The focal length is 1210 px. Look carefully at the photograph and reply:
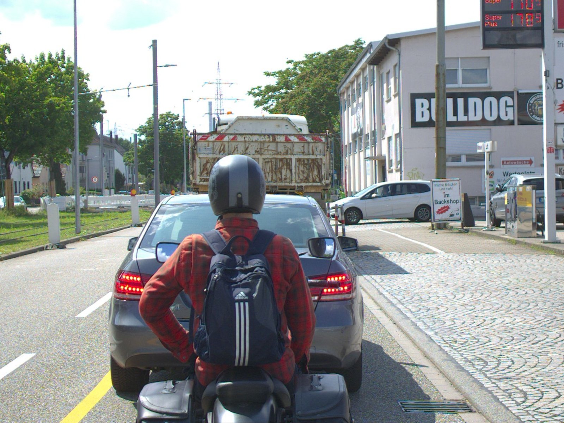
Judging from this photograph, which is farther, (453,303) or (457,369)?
(453,303)

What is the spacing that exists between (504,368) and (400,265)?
1254 centimetres

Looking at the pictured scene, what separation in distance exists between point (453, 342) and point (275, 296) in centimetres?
736

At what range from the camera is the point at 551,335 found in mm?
11847

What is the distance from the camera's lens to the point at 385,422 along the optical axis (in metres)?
7.97

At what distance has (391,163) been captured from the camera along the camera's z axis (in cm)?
5951

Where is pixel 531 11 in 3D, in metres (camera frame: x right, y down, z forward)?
(5.25, -4.19, 25.42)

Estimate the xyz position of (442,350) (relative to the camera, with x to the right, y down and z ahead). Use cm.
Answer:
(149, 128, 1123)

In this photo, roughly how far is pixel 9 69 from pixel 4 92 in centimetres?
449

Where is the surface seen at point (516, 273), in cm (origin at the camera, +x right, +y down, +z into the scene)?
(372, 99, 1920)

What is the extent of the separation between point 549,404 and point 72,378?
3.86m

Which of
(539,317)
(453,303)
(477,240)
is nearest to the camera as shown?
(539,317)

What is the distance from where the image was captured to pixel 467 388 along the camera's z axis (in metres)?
9.19

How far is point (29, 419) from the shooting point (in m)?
8.04

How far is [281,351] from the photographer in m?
4.65

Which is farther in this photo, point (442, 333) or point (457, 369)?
point (442, 333)

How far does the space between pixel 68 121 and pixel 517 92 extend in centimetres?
3417

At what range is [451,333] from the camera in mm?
12249

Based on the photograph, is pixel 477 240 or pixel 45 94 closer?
pixel 477 240

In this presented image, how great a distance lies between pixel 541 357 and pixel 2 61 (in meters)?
50.4

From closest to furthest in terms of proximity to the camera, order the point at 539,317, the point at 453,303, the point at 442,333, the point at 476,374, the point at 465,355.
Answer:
the point at 476,374, the point at 465,355, the point at 442,333, the point at 539,317, the point at 453,303

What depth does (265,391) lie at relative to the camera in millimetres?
4736

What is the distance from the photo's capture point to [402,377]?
9.89 meters
